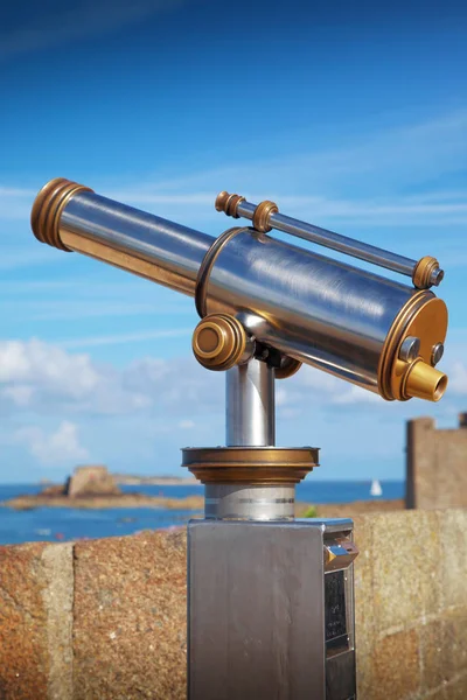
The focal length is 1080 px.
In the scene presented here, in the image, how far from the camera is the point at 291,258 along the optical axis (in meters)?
2.27

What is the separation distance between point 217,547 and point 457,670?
7.73ft

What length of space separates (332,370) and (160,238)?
0.50 metres

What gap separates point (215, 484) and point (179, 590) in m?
0.74

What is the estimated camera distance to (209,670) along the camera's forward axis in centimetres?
223

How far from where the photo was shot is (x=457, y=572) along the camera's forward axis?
4.25 m

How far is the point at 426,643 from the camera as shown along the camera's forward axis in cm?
398

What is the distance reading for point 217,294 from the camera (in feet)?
7.50

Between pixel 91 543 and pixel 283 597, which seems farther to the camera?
pixel 91 543

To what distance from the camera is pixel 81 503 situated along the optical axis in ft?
197

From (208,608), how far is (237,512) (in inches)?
8.3

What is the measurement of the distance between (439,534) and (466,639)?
0.49 metres

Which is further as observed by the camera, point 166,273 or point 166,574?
point 166,574

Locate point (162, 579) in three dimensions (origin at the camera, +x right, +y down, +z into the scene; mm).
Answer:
(-185, 602, 2830)

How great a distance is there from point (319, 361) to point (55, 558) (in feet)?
2.92

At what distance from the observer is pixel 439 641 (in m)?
4.07

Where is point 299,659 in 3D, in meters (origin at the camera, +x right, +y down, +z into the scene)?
(0.13, 0.61, 2.12)

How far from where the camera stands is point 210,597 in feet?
7.24

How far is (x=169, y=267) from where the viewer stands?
2.38m

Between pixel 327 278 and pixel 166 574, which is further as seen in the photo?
pixel 166 574

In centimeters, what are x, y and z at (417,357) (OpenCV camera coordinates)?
(36, 1, 210)
